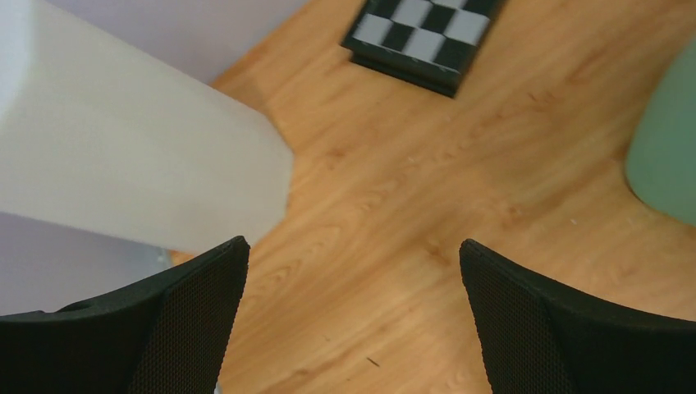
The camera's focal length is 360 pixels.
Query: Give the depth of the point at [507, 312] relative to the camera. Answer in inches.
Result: Approximately 4.1 inches.
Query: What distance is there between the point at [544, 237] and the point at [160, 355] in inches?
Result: Approximately 14.5 inches.
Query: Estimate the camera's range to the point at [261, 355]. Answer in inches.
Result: Approximately 17.1 inches.
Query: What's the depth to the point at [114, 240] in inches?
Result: Approximately 20.5 inches.
